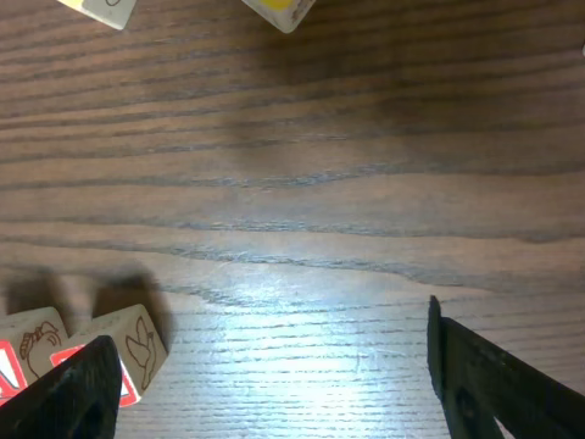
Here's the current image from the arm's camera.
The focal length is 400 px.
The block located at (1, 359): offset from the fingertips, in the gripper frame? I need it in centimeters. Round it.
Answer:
The gripper should go 11 cm left, 5 cm down and 5 cm forward.
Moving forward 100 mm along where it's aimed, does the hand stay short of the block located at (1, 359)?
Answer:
No.
